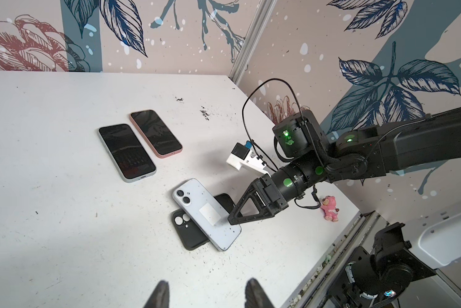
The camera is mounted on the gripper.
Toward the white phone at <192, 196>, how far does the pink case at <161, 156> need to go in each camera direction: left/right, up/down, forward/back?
0.074 m right; 0.080 m down; 0.047 m back

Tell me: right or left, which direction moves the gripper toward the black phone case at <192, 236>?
left

